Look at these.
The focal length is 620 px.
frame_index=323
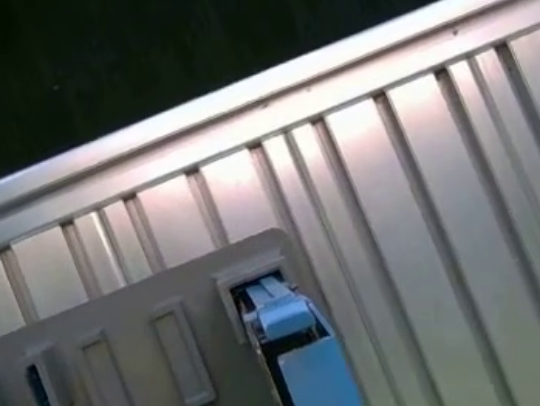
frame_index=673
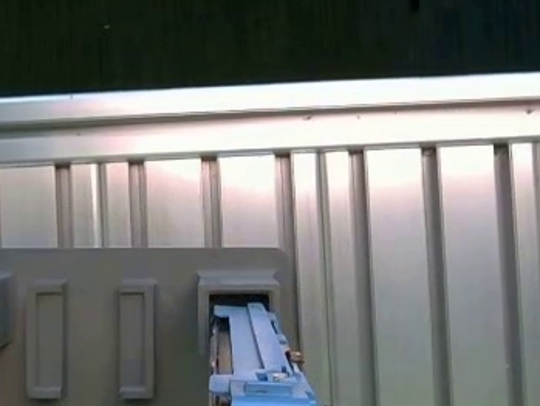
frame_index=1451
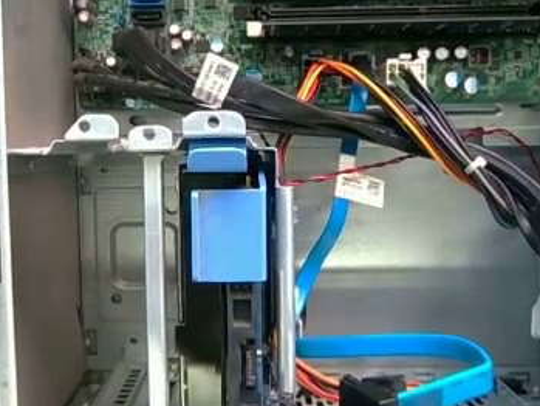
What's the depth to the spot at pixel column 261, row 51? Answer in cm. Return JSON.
{"value_cm": 30.3}
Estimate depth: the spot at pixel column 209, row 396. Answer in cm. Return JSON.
{"value_cm": 18.0}
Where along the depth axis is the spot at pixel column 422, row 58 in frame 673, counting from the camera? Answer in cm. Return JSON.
{"value_cm": 117.3}
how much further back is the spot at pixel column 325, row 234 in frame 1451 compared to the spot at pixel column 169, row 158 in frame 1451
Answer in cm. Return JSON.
{"value_cm": 9.3}
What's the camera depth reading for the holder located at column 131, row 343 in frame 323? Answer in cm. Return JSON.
{"value_cm": 34.2}
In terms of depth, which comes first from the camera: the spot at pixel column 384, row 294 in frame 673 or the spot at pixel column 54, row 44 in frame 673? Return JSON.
{"value": "spot at pixel column 384, row 294 in frame 673"}
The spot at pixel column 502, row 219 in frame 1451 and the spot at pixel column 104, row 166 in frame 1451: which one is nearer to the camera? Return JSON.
{"value": "spot at pixel column 502, row 219 in frame 1451"}
